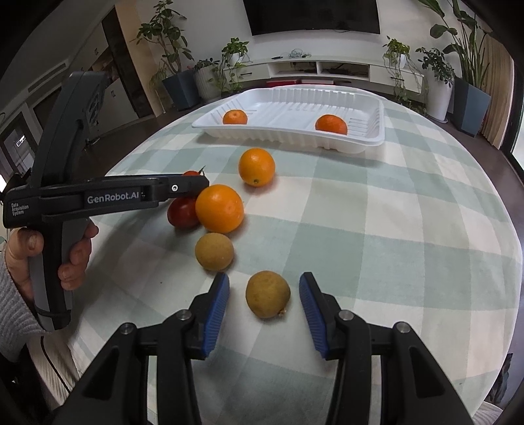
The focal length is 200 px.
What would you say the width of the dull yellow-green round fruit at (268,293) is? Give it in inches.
1.0
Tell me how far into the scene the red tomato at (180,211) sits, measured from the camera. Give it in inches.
6.2
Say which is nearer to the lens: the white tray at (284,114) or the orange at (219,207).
orange
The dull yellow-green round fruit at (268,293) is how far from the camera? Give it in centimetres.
10.3
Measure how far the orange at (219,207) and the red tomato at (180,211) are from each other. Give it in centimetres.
4.1
